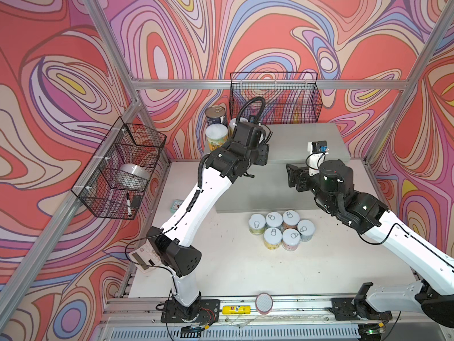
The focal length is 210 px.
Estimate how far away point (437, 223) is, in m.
0.793
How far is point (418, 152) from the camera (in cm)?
88.8
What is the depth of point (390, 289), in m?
0.582
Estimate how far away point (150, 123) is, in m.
1.044
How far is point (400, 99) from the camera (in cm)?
97.0
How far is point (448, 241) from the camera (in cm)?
74.6
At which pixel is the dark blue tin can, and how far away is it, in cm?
(214, 114), 75.2 cm
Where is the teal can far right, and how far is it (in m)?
(306, 228), 0.899 m
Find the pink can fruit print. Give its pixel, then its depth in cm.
(291, 238), 87.1 cm
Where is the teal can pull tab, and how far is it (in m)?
(273, 219), 0.925 m
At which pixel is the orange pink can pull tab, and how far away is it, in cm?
(291, 217), 92.8 cm
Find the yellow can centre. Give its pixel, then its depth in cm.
(272, 236), 87.8 cm
